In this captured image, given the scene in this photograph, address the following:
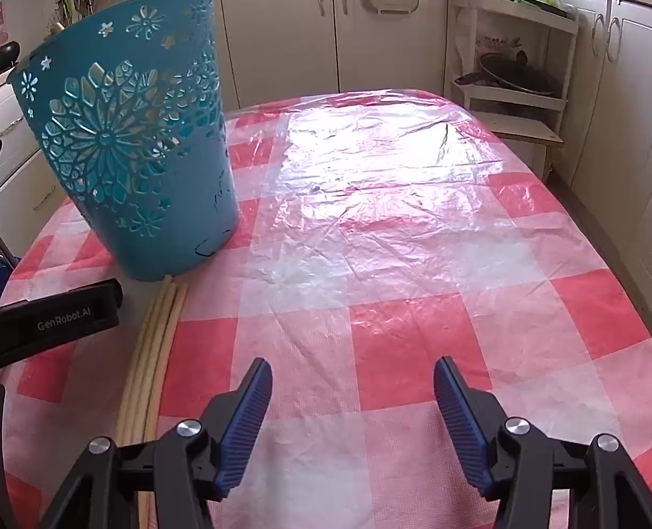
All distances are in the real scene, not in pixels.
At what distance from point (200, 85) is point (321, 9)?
101.2 cm

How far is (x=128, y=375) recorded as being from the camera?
0.142 metres

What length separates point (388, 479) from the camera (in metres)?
0.098

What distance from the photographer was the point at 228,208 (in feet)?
0.668

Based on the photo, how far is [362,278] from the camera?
17.1 centimetres

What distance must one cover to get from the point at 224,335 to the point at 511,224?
187mm

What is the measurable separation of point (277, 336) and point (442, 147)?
224mm

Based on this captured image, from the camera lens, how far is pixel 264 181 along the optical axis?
0.843 ft

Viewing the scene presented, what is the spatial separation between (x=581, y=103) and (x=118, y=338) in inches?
45.82

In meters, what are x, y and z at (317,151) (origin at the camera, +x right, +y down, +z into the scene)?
(-0.009, -0.103, 0.284)

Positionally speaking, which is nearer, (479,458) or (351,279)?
(479,458)

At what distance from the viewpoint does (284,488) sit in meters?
0.100

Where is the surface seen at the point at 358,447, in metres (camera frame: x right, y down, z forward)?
(0.011, 0.070, 0.109)

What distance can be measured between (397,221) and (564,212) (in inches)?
5.12

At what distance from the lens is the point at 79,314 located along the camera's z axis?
0.109 m

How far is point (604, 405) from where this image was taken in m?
0.095

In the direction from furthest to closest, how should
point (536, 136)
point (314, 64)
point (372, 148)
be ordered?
point (314, 64), point (536, 136), point (372, 148)

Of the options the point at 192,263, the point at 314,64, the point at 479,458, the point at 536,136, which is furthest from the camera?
the point at 314,64

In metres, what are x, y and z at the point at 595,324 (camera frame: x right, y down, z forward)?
(0.140, 0.030, 0.125)

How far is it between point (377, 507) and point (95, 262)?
253 mm

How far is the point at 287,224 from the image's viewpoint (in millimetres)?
212

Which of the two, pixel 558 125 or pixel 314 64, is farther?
pixel 314 64

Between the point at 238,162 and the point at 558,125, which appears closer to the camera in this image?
the point at 238,162
